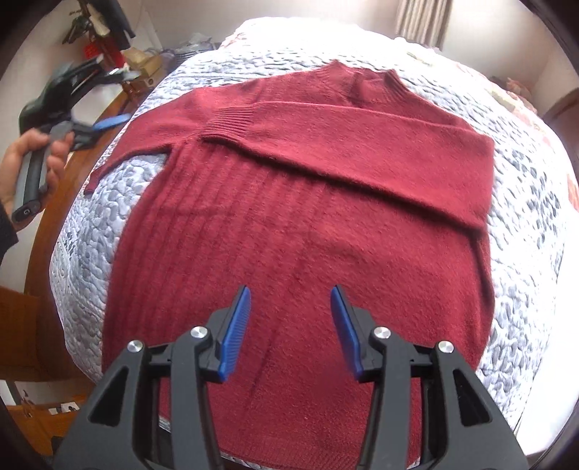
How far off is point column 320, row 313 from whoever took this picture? 20.4cm
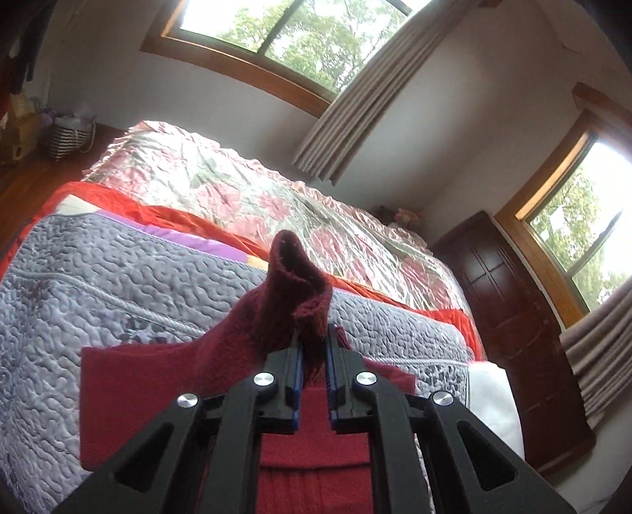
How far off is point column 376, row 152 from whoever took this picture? 164.1cm
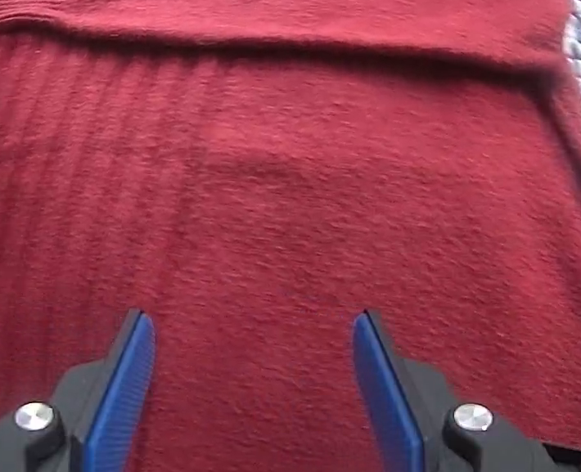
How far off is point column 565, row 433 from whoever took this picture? 20.7cm
